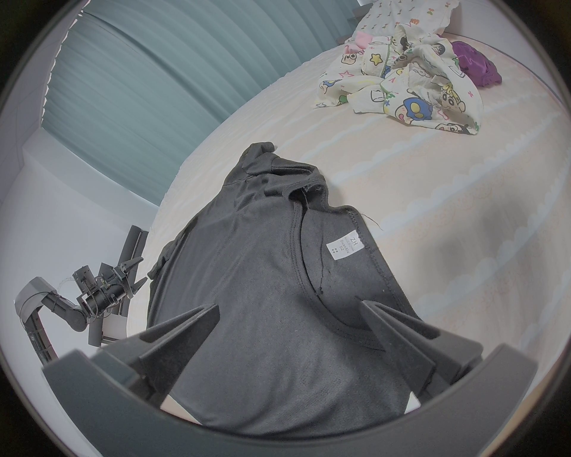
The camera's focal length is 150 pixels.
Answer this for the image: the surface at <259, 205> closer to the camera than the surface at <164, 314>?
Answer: Yes
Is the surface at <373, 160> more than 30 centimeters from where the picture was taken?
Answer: No
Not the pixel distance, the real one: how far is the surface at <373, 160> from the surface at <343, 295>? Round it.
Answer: 15 centimeters
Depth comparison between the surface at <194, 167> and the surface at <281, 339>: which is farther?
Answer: The surface at <194, 167>
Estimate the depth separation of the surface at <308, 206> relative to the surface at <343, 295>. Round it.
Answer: 5 centimeters
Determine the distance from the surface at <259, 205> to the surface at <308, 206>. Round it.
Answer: 8 centimeters
